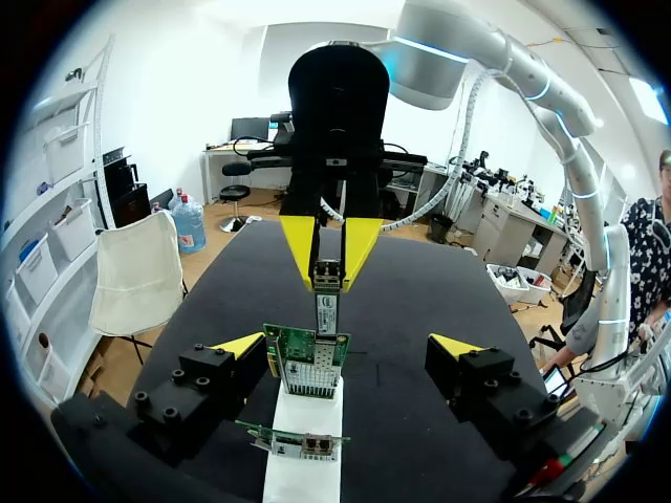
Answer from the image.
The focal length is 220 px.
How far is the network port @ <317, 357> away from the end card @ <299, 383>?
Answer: 6.3 cm
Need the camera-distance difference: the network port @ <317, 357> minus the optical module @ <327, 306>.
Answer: 4.2 cm
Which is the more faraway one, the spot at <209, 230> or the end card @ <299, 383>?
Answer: The spot at <209, 230>
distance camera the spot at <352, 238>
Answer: 11.6 cm
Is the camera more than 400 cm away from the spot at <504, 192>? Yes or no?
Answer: No
